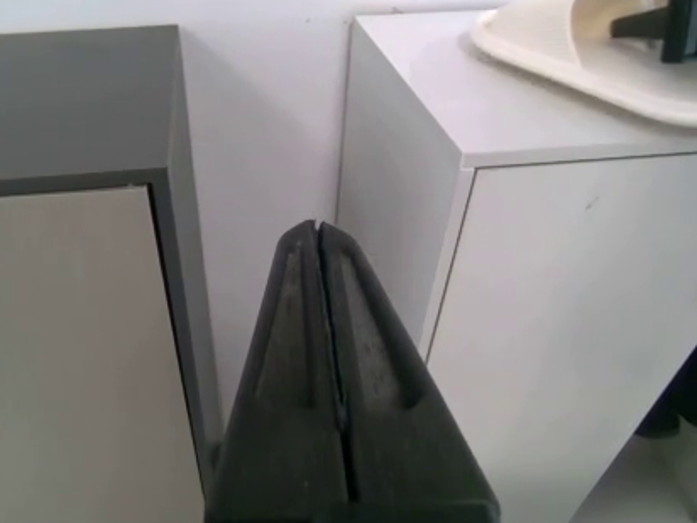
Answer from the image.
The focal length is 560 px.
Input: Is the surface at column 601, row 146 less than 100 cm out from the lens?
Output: yes
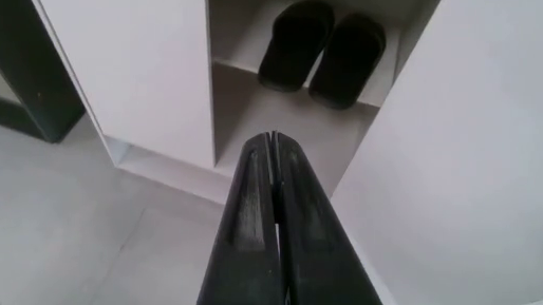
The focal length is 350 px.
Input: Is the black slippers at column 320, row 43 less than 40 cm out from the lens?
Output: no
